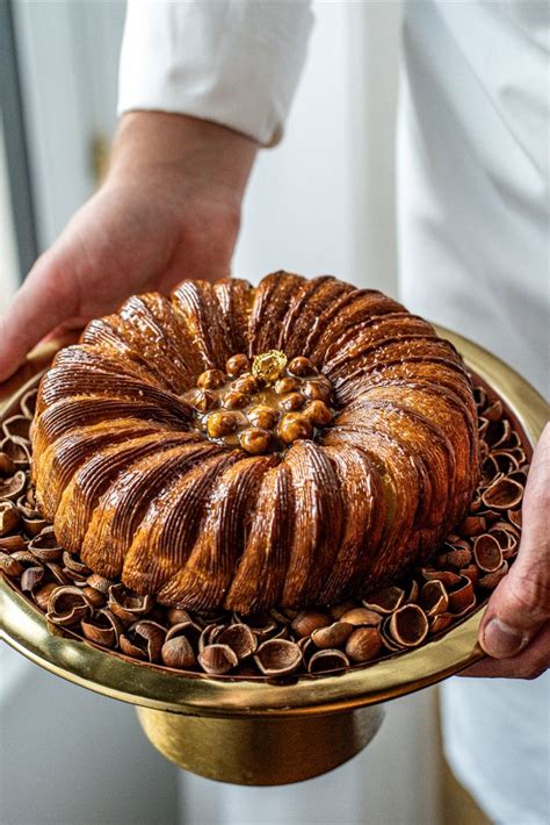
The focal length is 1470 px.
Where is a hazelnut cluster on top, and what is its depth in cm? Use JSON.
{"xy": [261, 402], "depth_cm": 68.4}
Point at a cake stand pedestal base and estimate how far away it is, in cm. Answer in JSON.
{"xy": [260, 744], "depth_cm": 66.0}
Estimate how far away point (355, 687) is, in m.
0.583
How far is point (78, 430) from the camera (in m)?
0.664
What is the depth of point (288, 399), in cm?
68.0
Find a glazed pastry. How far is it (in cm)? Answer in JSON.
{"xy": [255, 443], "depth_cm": 65.5}
